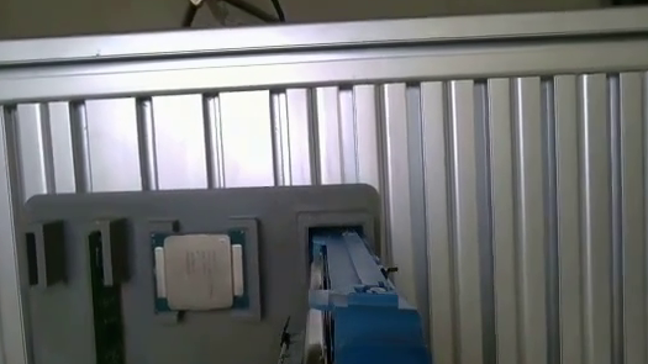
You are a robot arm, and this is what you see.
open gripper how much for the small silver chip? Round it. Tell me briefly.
4 centimetres or so.

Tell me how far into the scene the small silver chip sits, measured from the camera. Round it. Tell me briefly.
Maybe 27 centimetres.

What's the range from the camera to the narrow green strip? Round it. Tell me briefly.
The narrow green strip sits about 26 centimetres away.

